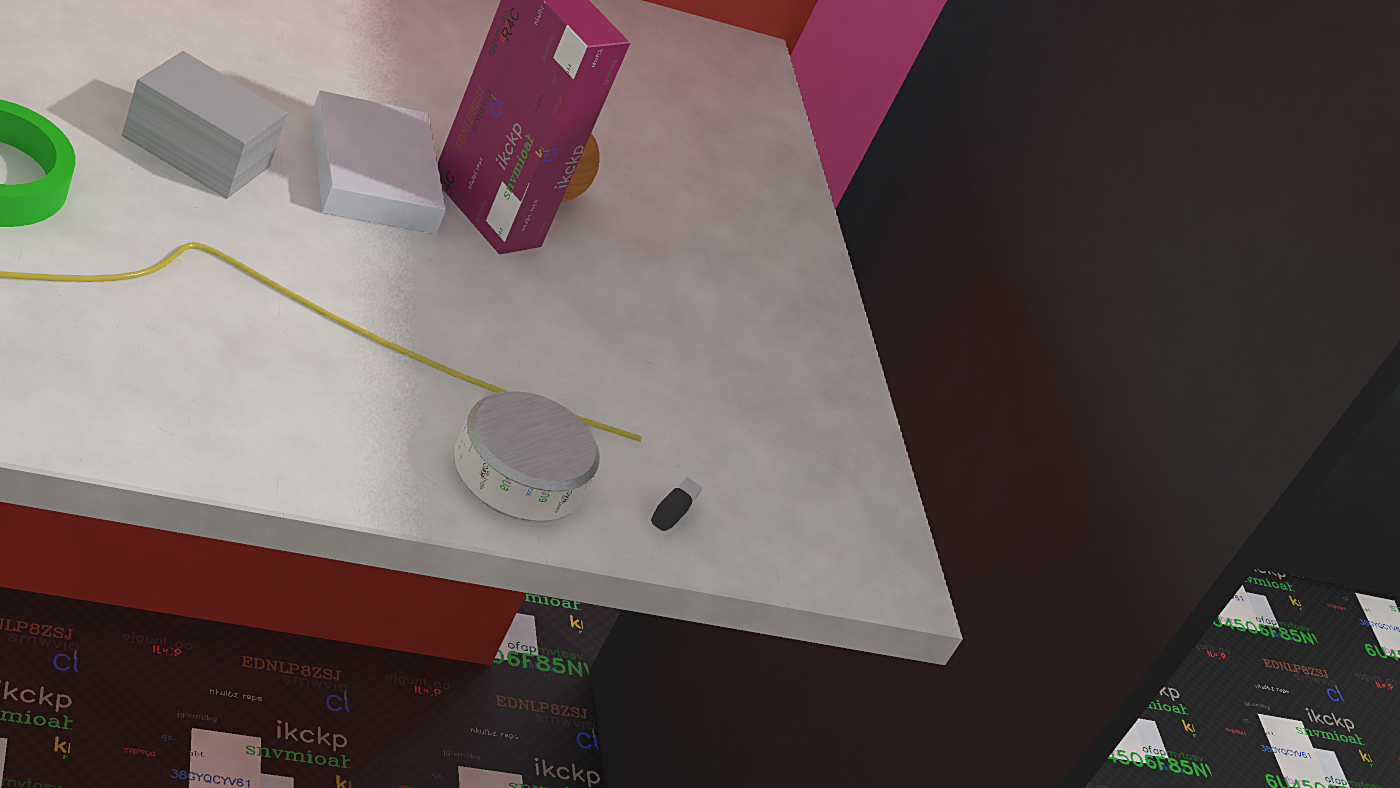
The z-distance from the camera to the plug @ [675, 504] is 1.36 meters.
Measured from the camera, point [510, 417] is 1.33 meters away.
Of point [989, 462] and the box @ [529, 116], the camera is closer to the box @ [529, 116].
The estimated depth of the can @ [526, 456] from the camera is 1.31 meters.
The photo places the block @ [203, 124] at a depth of 1.41 meters.
